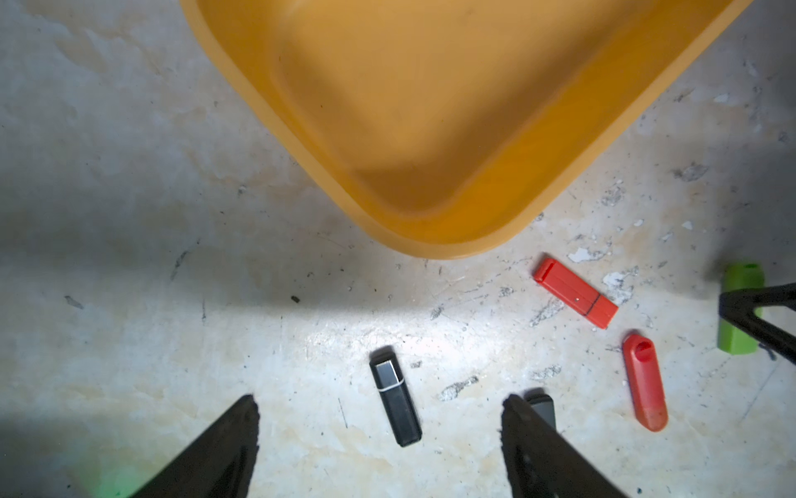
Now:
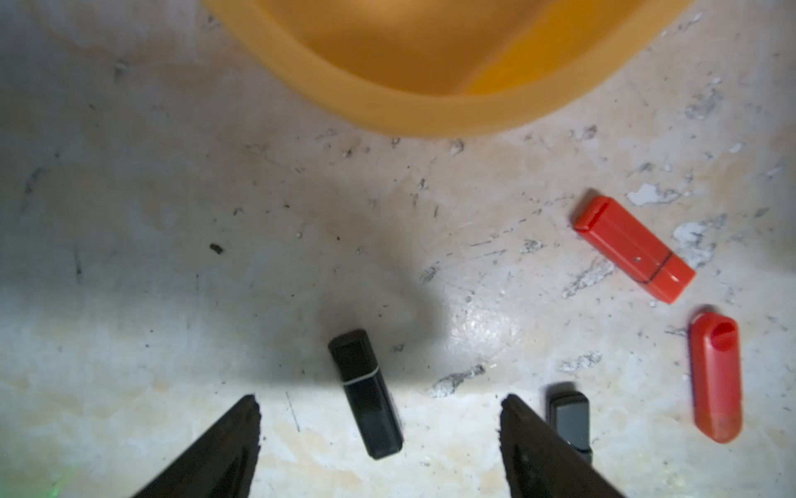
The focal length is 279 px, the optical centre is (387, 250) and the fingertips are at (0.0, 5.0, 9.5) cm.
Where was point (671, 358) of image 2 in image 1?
[612, 368]
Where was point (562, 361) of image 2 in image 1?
[533, 372]
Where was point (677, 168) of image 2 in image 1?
[600, 237]
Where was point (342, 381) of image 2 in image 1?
[378, 389]
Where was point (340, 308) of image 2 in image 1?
[377, 337]
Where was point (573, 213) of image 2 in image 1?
[532, 269]
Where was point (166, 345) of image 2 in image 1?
[258, 366]
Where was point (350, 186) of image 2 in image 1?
[383, 255]
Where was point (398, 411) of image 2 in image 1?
[417, 411]
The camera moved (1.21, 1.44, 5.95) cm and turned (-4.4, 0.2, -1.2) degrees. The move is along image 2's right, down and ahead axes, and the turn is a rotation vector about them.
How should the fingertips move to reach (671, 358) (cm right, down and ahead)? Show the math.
Same point in image 1: (612, 368)
Lens distortion: small
Corrected for the turn = (612, 368) rotated by (4.4, -0.2, 1.2) degrees = (602, 348)
Disparity in x = 602 − 671 = -69 px
Pixels from centre = 602 − 387 = 215 px
Depth = (focal length × move right − pixels from centre × move ahead) ÷ disparity = (279 × 1.21 − 215 × 5.95) ÷ (-69) = (337.59 − 1279.25) ÷ (-69) = -941.66 ÷ (-69) = 13.6 cm
Right of the camera ≈ 14.0 cm
Down from the camera ≈ 5.0 cm
Offset = (right, down, depth) − fingertips = (14.0, 5.0, 13.6) − (0.0, 5.0, 9.5) = (14.0, 0.0, 4.1) cm
Is that point where the fingertips would close? no
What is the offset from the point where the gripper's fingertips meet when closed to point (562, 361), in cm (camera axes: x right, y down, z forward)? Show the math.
Same point in image 1: (533, 372)
Lens distortion: small
Corrected for the turn = (533, 372) rotated by (4.4, -0.2, 1.2) degrees = (525, 350)
Disparity in x = 525 − 562 = -37 px
Pixels from centre = 525 − 387 = 138 px
Depth = (focal length × move right − pixels from centre × move ahead) ÷ disparity = (279 × 1.21 − 138 × 5.95) ÷ (-37) = (337.59 − 821.1) ÷ (-37) = -483.51 ÷ (-37) = 13.1 cm
Right of the camera ≈ 8.3 cm
Down from the camera ≈ 4.9 cm
Offset = (right, down, depth) − fingertips = (8.3, 4.9, 13.1) − (0.0, 5.0, 9.5) = (8.3, -0.1, 3.6) cm
Is that point where the fingertips would close? no
